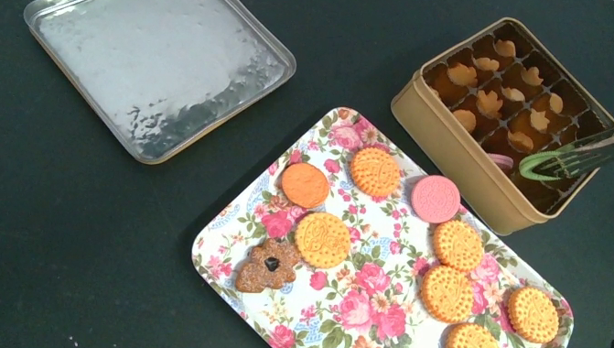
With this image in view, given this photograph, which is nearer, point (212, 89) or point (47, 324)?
point (47, 324)

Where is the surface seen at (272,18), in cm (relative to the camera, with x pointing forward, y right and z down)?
(42.9, -3.8, -16.7)

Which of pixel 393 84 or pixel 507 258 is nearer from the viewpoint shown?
pixel 507 258

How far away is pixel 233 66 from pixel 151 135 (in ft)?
0.354

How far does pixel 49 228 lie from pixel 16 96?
118 millimetres

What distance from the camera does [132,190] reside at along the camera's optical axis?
1.018 feet

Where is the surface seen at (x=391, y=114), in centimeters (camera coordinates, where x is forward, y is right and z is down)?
(42.2, 8.7, -6.2)

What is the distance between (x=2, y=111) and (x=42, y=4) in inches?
4.30

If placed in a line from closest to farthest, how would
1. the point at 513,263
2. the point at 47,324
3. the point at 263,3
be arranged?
1. the point at 47,324
2. the point at 513,263
3. the point at 263,3

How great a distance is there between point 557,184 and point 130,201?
1.258ft

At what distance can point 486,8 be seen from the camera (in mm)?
549

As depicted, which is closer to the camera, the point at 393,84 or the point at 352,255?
the point at 352,255

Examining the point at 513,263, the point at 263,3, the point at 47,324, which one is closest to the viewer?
the point at 47,324

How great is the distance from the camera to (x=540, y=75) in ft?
1.506

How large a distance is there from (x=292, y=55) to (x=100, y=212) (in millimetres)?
229

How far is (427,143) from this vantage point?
0.405 metres

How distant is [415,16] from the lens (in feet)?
1.637

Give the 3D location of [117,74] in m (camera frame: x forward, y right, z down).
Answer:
(0.346, -0.168, -0.088)

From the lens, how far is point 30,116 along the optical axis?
0.310 metres

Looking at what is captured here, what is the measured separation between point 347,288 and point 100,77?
27.9cm

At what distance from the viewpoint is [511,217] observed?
37.3 cm

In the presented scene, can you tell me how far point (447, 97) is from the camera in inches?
16.22

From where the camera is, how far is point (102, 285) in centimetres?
27.7
